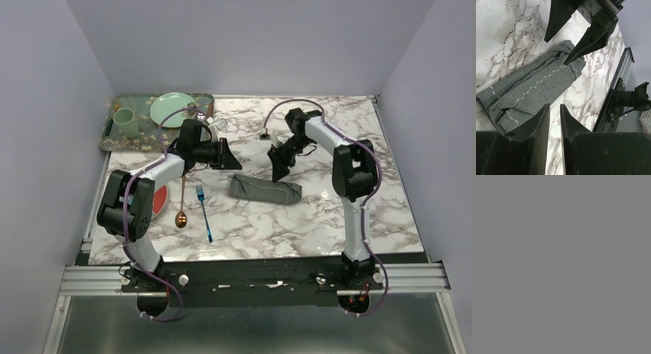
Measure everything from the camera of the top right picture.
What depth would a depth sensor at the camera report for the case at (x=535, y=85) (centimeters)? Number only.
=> 25.5
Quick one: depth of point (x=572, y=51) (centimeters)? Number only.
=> 23.2
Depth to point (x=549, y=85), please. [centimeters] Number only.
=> 28.3
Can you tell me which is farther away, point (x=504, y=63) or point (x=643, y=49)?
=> point (x=643, y=49)
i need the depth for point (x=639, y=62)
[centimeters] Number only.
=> 75.4
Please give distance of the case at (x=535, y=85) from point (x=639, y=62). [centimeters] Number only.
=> 68.2
